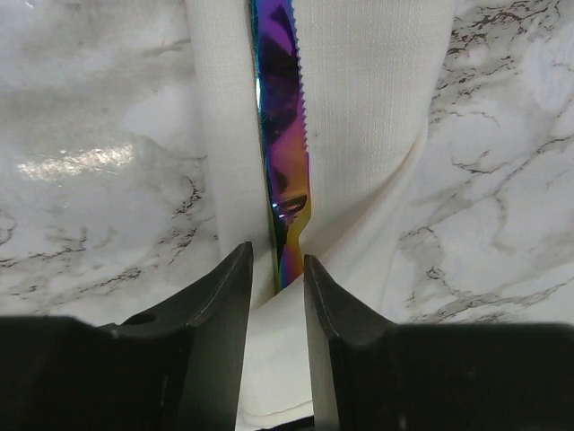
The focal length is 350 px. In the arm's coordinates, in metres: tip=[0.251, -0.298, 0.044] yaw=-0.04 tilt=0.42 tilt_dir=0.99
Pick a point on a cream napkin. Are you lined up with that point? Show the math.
Cream napkin: pixel (373, 53)
Where the gripper would land: (268, 245)
Gap right in the image ≈ 0.040 m
Gap up in the image ≈ 0.080 m
Image right, in the arm's axes = (cos(yaw), sin(yaw)) = (cos(-0.04), sin(-0.04)) = (0.999, -0.040)
Image up, in the arm's axes = (-sin(yaw), cos(yaw)) = (0.040, 0.999)
Move = gap right × image right + gap up × image up = 0.040 × (0.999, -0.040) + 0.080 × (0.040, 0.999) = (0.043, 0.078) m
Goal = tip + move = (0.251, -0.298) + (0.043, 0.078) = (0.294, -0.220) m
Distance to move = √(0.043² + 0.078²) = 0.089 m
Lined up (within 0.02 m)? 0.089 ≥ 0.02, so no
